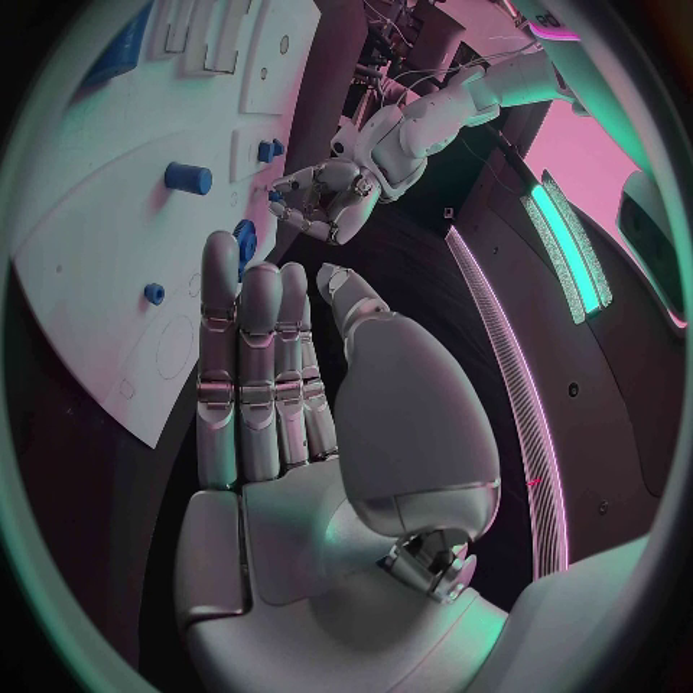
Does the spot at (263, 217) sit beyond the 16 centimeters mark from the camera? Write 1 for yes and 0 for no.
1
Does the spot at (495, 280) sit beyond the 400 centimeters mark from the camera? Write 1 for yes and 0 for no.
0
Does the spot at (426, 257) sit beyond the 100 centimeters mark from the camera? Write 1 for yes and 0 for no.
1
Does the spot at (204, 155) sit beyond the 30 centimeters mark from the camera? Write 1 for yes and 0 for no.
0
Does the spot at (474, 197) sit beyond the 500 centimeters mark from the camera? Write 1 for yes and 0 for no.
0
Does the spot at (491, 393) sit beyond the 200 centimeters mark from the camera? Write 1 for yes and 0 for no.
0
